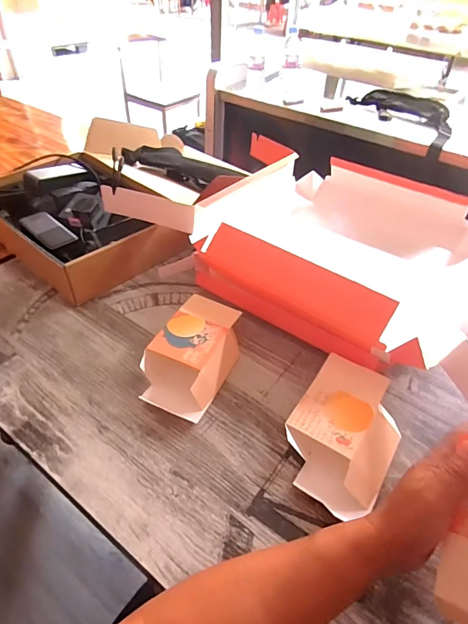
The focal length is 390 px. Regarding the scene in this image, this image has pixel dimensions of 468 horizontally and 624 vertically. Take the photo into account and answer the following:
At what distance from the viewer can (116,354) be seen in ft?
1.893

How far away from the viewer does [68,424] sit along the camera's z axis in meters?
0.490

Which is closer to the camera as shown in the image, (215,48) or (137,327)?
(137,327)

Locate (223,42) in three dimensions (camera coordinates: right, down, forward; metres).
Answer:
(-0.063, -1.617, 2.315)

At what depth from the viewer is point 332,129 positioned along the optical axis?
1.262 meters

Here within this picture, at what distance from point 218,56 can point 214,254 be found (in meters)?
2.290

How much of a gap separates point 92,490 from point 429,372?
19.00 inches

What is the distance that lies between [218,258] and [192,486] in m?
0.333

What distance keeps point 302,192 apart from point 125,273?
1.506 ft

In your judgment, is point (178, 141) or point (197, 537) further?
point (178, 141)

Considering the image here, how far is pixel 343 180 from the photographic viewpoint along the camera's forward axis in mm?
836

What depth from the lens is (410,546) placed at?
31.9 centimetres

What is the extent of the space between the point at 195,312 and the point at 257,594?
1.177ft

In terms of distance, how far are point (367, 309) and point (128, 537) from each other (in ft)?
1.266

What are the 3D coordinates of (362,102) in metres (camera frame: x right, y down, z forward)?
(0.444, -0.726, 1.337)

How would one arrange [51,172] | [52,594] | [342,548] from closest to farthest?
[342,548], [51,172], [52,594]

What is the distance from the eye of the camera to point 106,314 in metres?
0.638

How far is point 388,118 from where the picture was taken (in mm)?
1203

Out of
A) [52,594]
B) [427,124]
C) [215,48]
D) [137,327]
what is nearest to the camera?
[137,327]

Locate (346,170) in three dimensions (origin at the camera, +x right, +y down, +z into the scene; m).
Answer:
(0.242, -0.304, 0.833)

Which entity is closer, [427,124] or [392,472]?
[392,472]

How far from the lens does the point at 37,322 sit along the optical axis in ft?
2.030

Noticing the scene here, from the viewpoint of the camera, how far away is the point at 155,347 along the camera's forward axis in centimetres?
52.7
